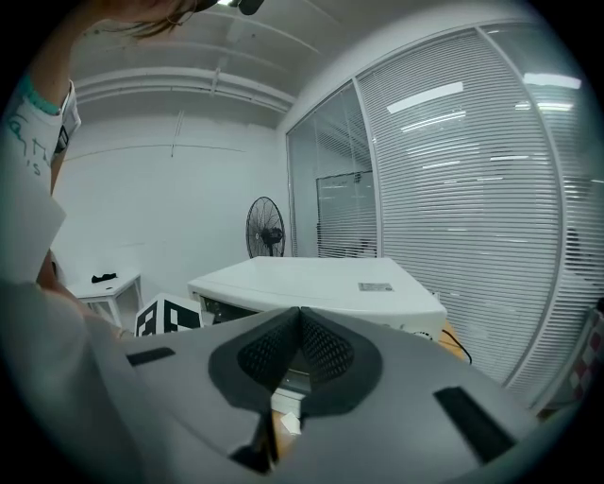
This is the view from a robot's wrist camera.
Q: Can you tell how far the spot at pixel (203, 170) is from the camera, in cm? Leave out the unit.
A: 135
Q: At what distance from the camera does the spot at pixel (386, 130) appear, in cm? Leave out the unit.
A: 72
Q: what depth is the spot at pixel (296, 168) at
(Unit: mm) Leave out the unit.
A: 1590
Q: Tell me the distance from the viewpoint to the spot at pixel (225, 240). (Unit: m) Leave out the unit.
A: 1.55
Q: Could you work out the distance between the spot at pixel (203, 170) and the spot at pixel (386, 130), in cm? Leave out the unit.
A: 181
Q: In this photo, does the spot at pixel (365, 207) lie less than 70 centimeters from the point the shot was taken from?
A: Nope
